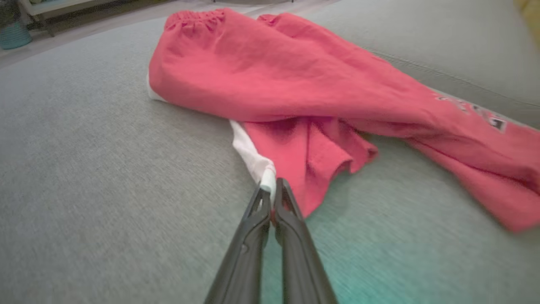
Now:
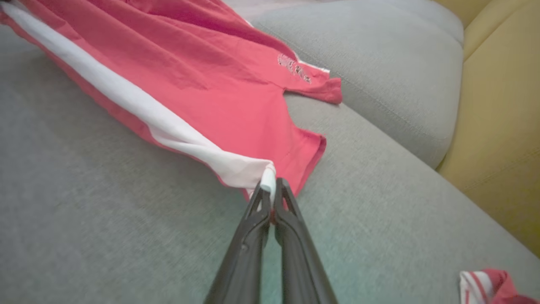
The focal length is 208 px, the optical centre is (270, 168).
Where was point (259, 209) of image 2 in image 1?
on the gripper
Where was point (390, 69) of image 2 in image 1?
[458, 41]
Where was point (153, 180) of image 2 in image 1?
hidden
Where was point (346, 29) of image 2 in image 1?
[392, 13]
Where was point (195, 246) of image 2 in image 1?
[381, 291]
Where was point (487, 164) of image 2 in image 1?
out of view
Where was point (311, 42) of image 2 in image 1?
[361, 35]
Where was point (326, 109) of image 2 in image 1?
hidden
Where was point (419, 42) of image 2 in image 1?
[471, 8]
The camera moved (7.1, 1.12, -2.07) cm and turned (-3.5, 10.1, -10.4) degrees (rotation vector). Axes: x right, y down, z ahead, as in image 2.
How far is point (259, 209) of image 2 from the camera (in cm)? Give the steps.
Same point in image 1: it moves with the camera, so can't triangulate
Estimated depth ≈ 8.5 cm
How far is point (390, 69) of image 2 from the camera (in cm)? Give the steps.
Same point in image 1: (458, 41)
Lens distortion: too large to triangulate
Estimated depth ≈ 45.4 cm
